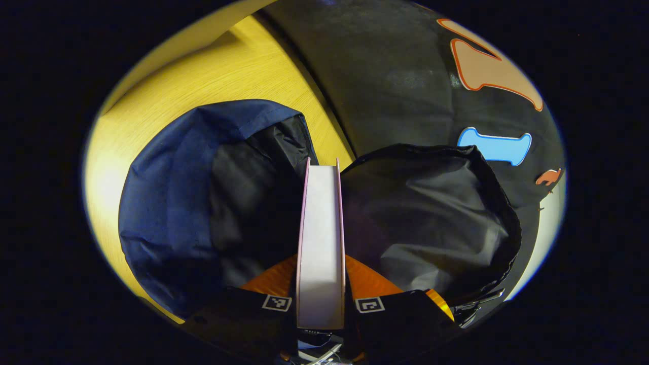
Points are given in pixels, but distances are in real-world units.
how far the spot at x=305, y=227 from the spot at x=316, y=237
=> Around 1.3 cm
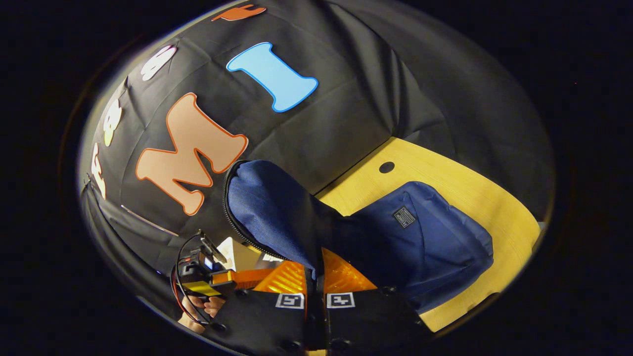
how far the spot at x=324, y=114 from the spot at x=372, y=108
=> Around 16.5 cm
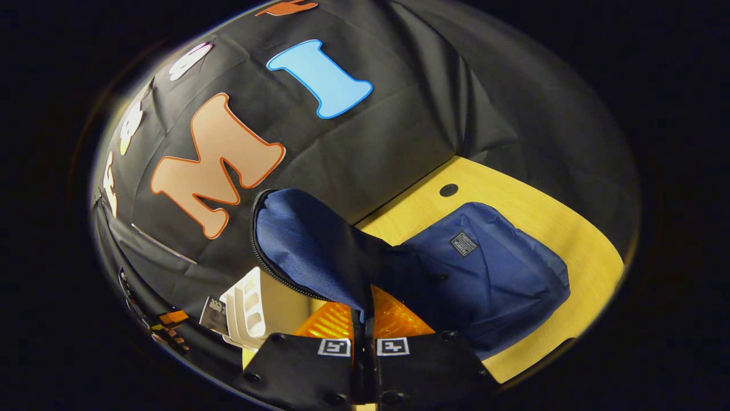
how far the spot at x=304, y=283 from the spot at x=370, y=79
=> Around 49.0 cm
